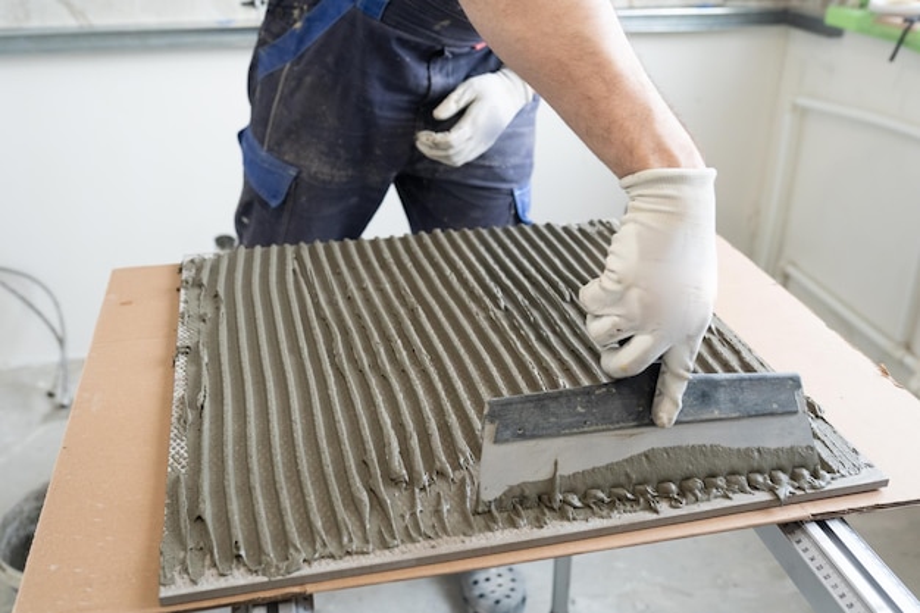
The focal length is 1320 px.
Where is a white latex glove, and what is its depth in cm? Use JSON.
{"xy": [659, 281], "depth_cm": 102.2}
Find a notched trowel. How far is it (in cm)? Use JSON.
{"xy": [634, 441], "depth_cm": 105.5}
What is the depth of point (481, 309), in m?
1.29
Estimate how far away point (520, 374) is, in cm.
117.7
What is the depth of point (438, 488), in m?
1.04
